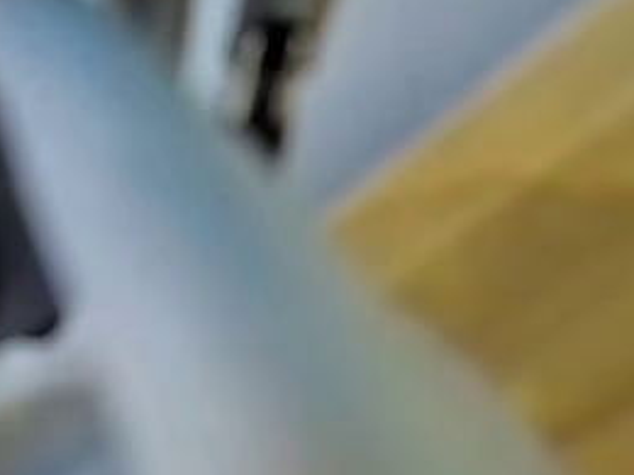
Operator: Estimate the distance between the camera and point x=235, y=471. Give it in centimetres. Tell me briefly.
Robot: 6.3 centimetres.
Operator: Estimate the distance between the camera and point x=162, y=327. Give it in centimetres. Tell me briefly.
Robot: 6.3 centimetres.
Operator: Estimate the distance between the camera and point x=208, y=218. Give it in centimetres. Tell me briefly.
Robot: 6.6 centimetres.
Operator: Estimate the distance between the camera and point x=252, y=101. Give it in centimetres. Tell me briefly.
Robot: 11.8 centimetres.
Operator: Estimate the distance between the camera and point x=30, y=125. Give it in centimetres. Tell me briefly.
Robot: 6.5 centimetres.
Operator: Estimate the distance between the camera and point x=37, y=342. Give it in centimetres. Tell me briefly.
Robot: 10.5 centimetres.
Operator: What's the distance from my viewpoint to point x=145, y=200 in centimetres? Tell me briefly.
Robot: Somewhere near 6.4 centimetres.
